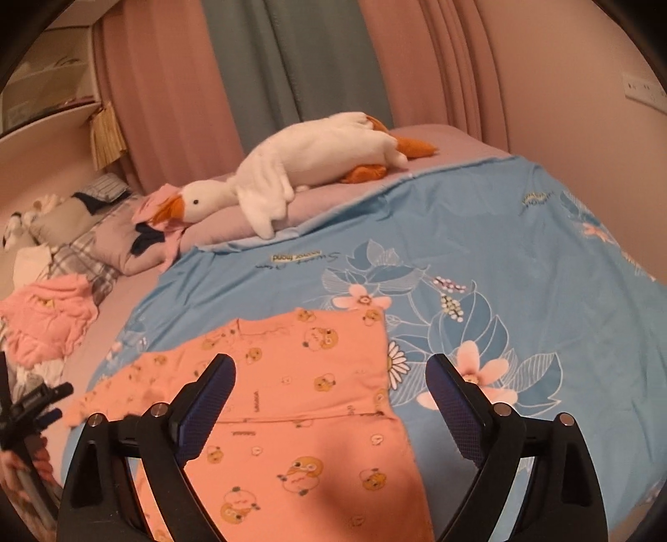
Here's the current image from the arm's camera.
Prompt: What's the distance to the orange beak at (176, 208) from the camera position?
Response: approximately 0.676 meters

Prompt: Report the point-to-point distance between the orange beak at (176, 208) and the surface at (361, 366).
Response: approximately 0.733 meters

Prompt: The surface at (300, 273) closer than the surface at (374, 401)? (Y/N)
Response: N

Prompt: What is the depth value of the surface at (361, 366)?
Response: approximately 0.291 meters

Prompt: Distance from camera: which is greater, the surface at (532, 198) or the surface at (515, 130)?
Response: the surface at (515, 130)

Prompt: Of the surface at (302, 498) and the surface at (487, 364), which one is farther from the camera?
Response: the surface at (487, 364)

